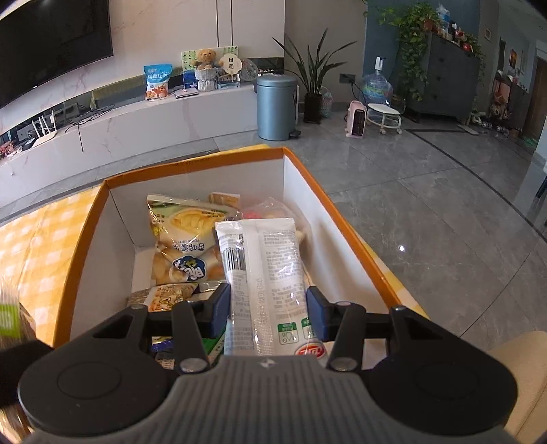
### How far do you reckon the blue-grey metal pedal bin at (277, 106) is from the spot at (268, 24) in centimeters?
The distance of the blue-grey metal pedal bin at (277, 106) from the spot at (268, 24) is about 70.5 centimetres.

### Quick sanity check: the blue-grey metal pedal bin at (277, 106) more than 330 centimetres out from the camera?
No

### I'm trying to tell which is farther from the camera, the spot at (317, 199) or the pale yellow-green foil snack bag at (181, 222).
Comparing the spot at (317, 199) with the pale yellow-green foil snack bag at (181, 222), the object at greater depth is the pale yellow-green foil snack bag at (181, 222).

### the spot at (165, 295) further from lens than the spot at (372, 287)
Yes

### Which of the spot at (274, 270) and the spot at (268, 24) is at the greater distance from the camera?
For the spot at (274, 270) versus the spot at (268, 24), the deeper object is the spot at (268, 24).

